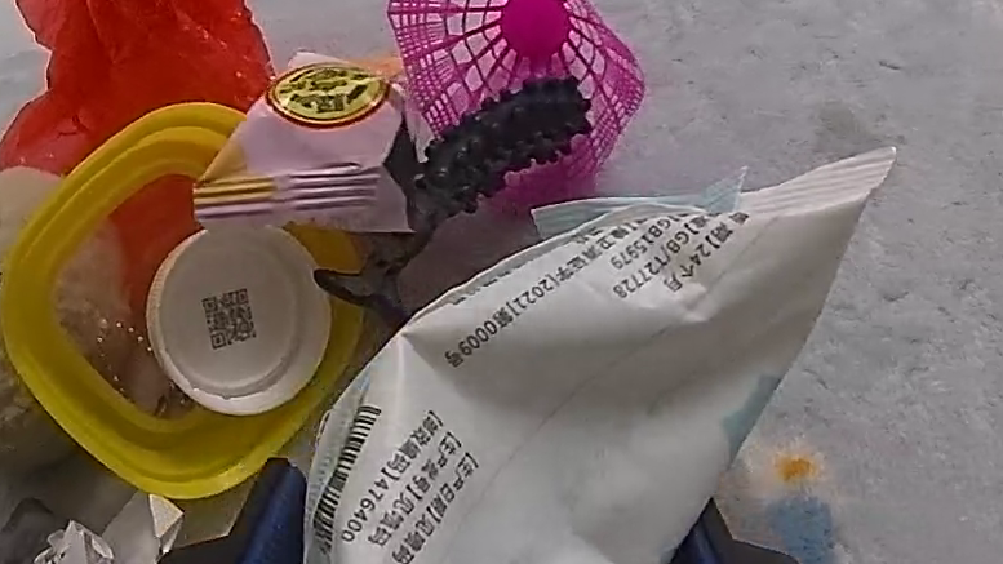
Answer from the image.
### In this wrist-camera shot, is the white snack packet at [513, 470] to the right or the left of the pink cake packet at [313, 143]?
right

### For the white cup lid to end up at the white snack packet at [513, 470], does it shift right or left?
right

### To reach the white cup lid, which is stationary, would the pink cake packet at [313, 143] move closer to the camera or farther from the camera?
farther

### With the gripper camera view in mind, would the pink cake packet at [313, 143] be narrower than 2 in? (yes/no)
yes

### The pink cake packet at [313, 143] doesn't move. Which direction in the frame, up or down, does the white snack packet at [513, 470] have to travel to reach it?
up

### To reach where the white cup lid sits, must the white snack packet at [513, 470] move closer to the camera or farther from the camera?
farther

